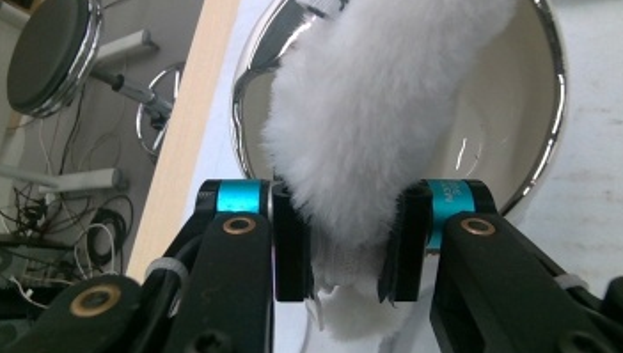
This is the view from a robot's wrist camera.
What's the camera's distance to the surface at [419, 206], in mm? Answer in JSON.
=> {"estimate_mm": 82}
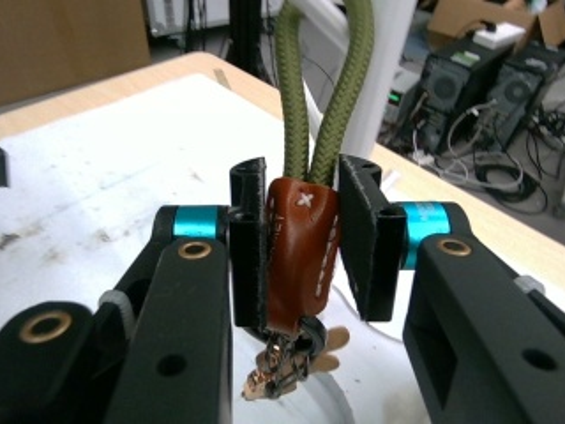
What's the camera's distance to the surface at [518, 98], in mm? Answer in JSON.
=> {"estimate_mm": 1383}
